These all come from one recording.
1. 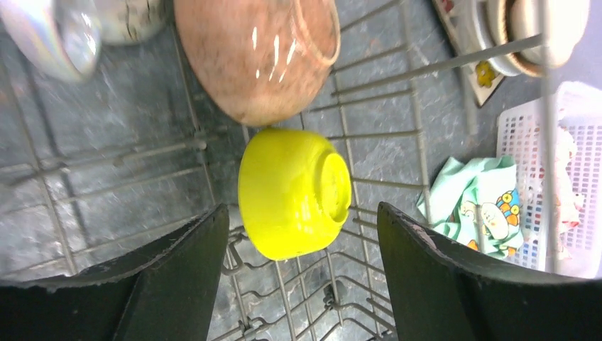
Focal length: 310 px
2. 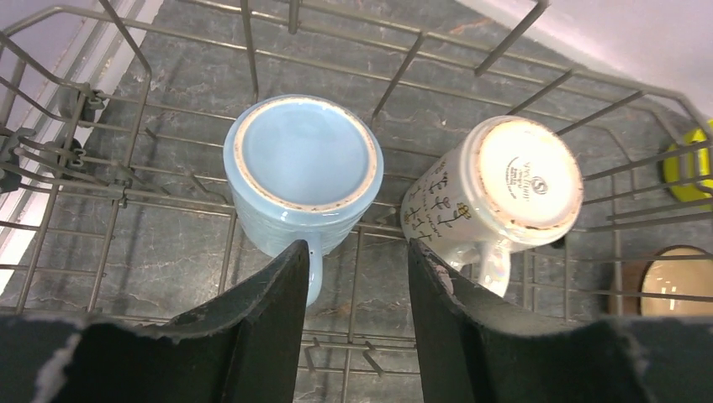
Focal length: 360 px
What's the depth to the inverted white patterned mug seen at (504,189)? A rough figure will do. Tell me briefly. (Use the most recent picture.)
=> About 217 millimeters.
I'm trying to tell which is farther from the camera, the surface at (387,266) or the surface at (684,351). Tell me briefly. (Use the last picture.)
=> Probably the surface at (387,266).
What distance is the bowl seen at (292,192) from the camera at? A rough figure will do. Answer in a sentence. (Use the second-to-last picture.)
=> It's about 211 millimeters away.
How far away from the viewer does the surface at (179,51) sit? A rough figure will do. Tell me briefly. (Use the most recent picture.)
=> Depth: 343 millimeters.
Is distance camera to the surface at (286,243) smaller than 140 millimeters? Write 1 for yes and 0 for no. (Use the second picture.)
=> 0
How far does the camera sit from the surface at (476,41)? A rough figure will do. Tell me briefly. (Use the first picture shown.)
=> 438 millimeters from the camera.
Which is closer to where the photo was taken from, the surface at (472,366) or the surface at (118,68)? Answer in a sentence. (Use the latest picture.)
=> The surface at (472,366) is closer.
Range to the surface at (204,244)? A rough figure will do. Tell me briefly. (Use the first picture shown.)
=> 109 millimeters.
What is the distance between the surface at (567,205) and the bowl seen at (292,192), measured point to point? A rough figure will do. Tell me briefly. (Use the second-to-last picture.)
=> Straight line: 638 millimeters.
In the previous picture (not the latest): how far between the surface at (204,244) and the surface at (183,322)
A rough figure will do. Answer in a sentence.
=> The distance is about 27 millimeters.
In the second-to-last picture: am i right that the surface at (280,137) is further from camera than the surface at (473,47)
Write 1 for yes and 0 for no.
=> 0
